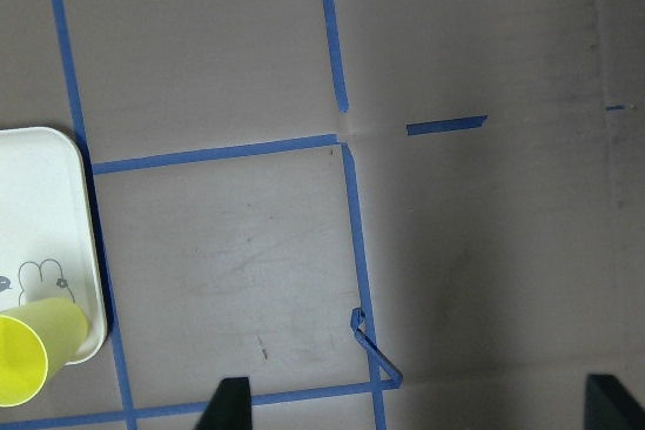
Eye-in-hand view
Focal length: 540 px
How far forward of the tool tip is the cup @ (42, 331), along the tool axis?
approx. 27.1 centimetres

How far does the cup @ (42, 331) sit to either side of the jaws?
left by 28.5 centimetres

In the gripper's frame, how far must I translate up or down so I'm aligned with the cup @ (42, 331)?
down by 8.9 centimetres

